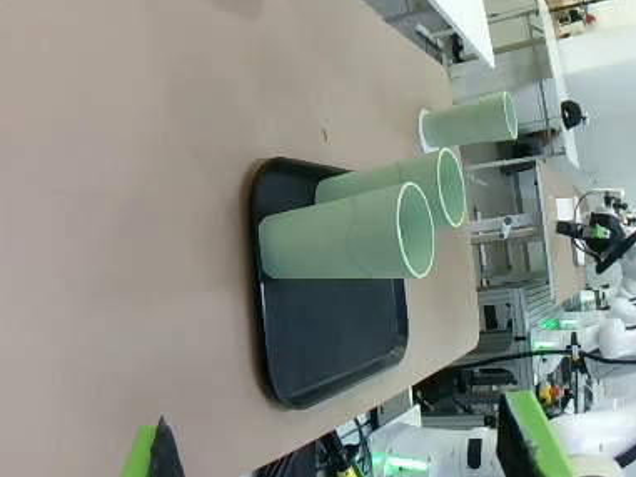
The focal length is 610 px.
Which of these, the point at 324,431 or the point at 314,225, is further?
the point at 324,431

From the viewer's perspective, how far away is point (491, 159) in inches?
180.75

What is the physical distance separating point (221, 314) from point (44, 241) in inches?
7.74

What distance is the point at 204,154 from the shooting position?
1.782ft

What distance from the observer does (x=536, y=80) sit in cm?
396.4

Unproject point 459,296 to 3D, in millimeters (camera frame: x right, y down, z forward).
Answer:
(271, 112, 1135)

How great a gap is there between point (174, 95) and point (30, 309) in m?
0.231

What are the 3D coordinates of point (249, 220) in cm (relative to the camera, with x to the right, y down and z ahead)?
(-6.8, -1.7, 59.3)

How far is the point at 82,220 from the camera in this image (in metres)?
0.420

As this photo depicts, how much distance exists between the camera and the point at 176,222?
0.505m

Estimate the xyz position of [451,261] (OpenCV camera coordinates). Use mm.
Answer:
(250, 44, 1117)

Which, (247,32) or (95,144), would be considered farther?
(247,32)

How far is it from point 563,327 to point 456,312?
2019mm

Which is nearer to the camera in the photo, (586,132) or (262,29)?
(262,29)

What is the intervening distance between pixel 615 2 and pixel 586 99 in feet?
2.847

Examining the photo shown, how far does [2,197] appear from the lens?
0.361 m

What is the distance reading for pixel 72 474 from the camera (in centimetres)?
38.6

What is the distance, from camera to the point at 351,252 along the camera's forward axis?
1.753 feet

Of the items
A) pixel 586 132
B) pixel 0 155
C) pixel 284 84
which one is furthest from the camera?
pixel 586 132

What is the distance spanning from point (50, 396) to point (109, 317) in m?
0.078

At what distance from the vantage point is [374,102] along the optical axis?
2.866ft

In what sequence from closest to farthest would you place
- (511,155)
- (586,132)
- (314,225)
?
(314,225)
(511,155)
(586,132)

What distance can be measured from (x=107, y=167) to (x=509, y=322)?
253.1 cm
